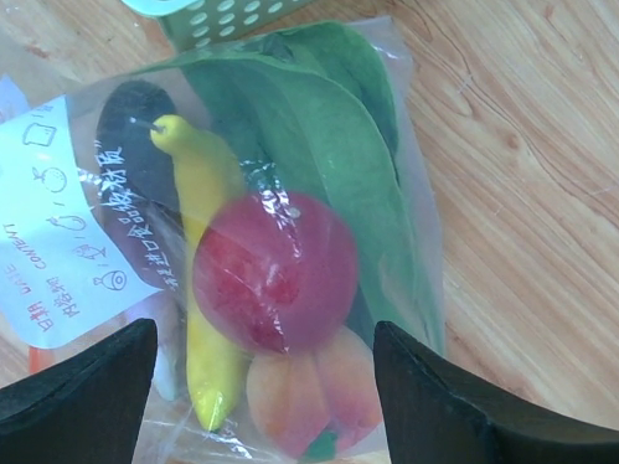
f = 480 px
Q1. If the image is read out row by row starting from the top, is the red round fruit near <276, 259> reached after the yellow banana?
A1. yes

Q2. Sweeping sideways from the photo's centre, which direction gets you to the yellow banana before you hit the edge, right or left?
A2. left

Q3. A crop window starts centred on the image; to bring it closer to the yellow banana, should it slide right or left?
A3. left

